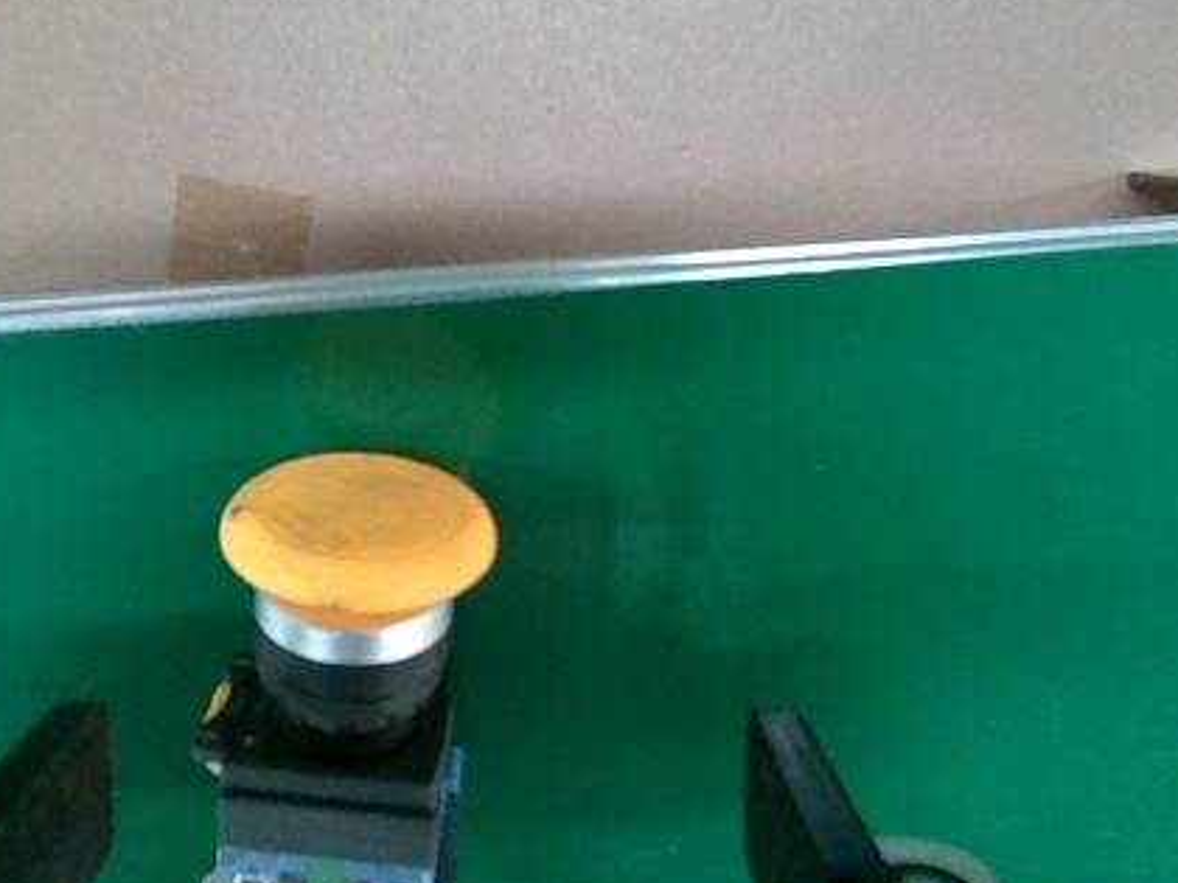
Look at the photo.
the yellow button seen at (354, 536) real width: 3.9 cm
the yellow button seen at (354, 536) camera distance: 15.1 cm
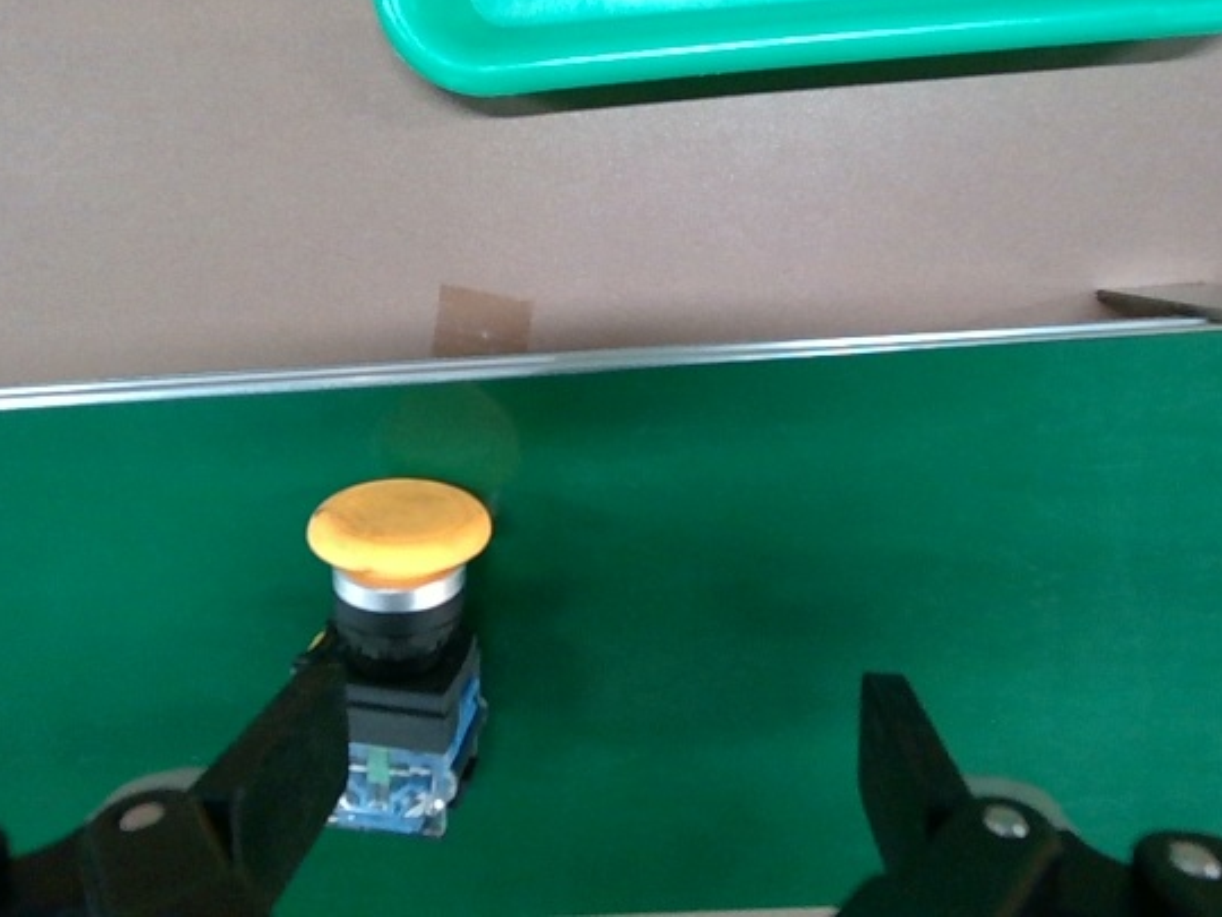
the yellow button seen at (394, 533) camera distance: 18.7 cm
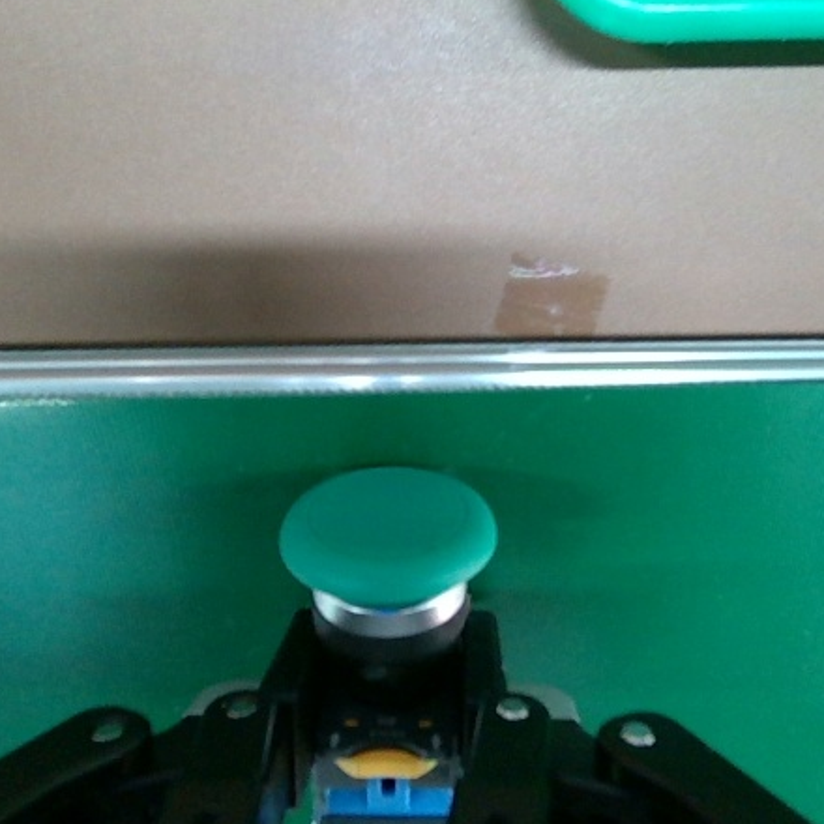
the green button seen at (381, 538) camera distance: 13.3 cm
